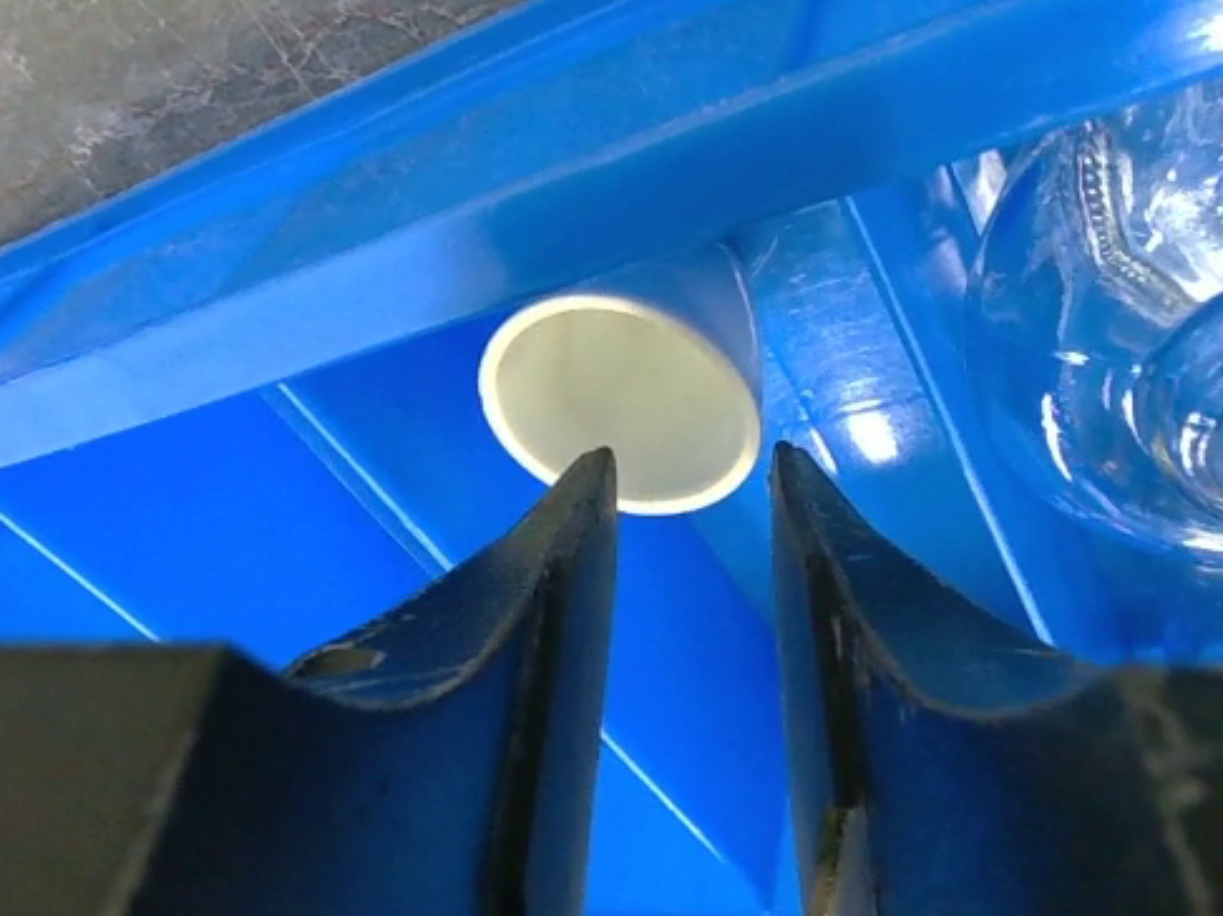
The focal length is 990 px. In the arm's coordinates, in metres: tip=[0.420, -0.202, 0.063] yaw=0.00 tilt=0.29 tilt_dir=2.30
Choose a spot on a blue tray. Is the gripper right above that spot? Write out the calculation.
Blue tray: pixel (222, 351)
Where the gripper would land: (701, 431)
Gap right in the image: about -0.038 m
Gap up in the image: about 0.046 m
Image right, in the arm's axes = (cos(yaw), sin(yaw)) = (cos(0.00), sin(0.00)) = (1.000, 0.000)
Image up, in the arm's axes = (-sin(yaw), cos(yaw)) = (0.000, 1.000)
Move = gap right * image right + gap up * image up = -0.038 * (1.000, 0.000) + 0.046 * (0.000, 1.000) = (-0.038, 0.046) m
New position = tip + move = (0.420, -0.202) + (-0.038, 0.046) = (0.382, -0.156) m
Distance to move = sqrt((-0.038)^2 + 0.046^2) = 0.060 m
Lined up (within 0.02 m)? 0.060 >= 0.02, so no
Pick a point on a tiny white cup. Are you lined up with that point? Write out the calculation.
Tiny white cup: pixel (635, 363)
Where the gripper would land: (701, 431)
Gap right in the image: about -0.012 m
Gap up in the image: about 0.007 m
Image right, in the arm's axes = (cos(yaw), sin(yaw)) = (cos(0.00), sin(0.00)) = (1.000, 0.000)
Image up, in the arm's axes = (-sin(yaw), cos(yaw)) = (0.000, 1.000)
Move = gap right * image right + gap up * image up = -0.012 * (1.000, 0.000) + 0.007 * (0.000, 1.000) = (-0.012, 0.007) m
New position = tip + move = (0.420, -0.202) + (-0.012, 0.007) = (0.408, -0.195) m
Distance to move = sqrt((-0.012)^2 + 0.007^2) = 0.014 m
Lined up (within 0.02 m)? 0.014 < 0.02, so yes
